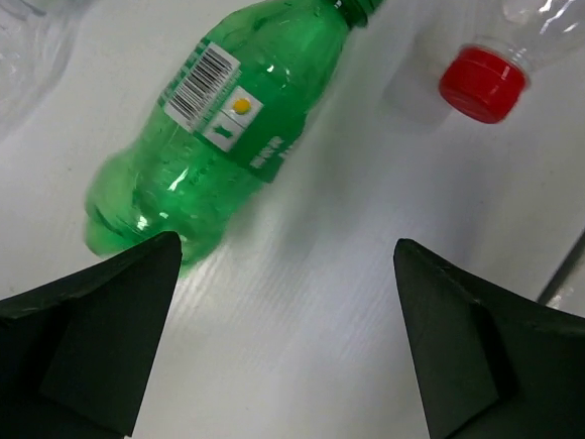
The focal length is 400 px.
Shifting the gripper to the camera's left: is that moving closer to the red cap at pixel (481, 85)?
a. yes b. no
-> b. no
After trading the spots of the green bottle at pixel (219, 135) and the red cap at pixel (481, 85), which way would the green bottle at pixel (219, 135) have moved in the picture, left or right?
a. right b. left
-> a. right
